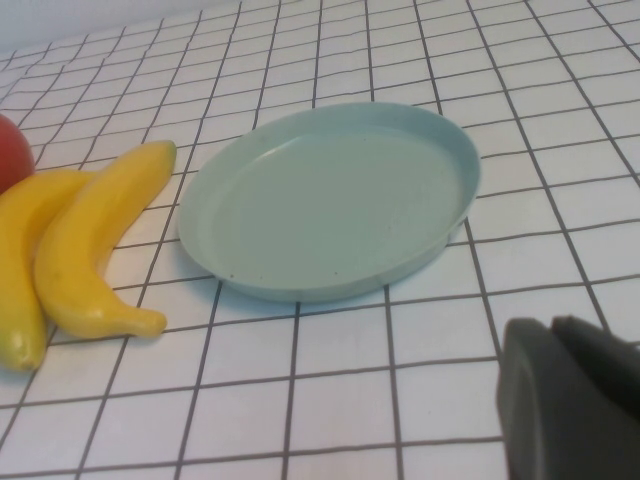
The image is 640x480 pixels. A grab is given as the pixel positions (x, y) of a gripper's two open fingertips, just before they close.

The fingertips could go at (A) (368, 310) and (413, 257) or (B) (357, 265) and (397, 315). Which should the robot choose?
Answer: B

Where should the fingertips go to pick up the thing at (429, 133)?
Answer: [[371, 260], [413, 308]]

